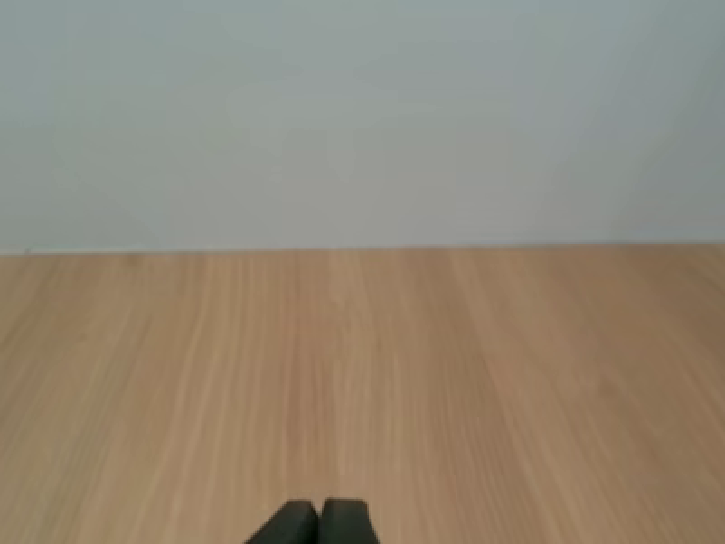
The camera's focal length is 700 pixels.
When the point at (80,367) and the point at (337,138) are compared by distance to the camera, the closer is the point at (80,367).
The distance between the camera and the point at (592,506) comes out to 28.6 cm.
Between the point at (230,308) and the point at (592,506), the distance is 23.8 cm.
